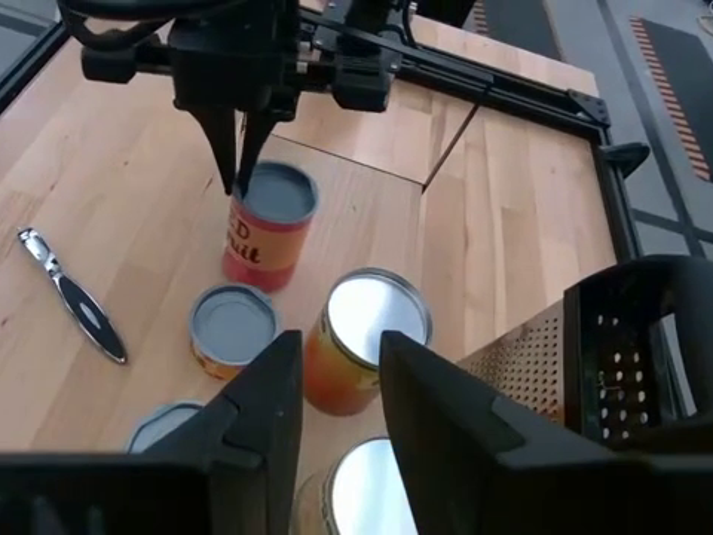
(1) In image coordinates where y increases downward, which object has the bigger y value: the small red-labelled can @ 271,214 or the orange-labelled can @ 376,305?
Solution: The orange-labelled can
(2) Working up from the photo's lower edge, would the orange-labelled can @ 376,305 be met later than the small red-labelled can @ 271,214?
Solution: No
